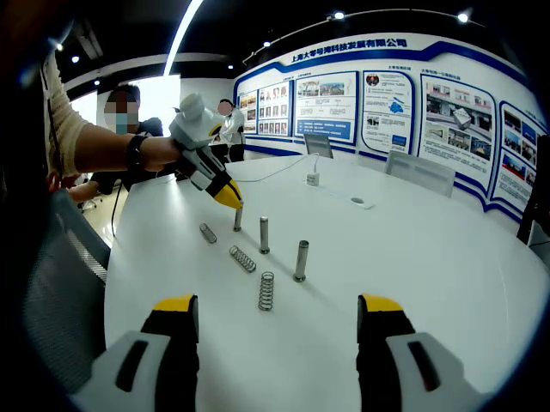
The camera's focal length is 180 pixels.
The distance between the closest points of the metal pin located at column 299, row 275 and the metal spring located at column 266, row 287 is 2.4 cm.
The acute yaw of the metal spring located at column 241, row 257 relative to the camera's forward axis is 41°.
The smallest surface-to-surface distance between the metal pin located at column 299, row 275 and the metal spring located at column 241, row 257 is 5.2 cm.
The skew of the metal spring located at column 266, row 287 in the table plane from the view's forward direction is 2°.
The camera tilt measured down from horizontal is 24°.
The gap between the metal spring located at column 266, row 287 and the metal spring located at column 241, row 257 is 1.5 cm.
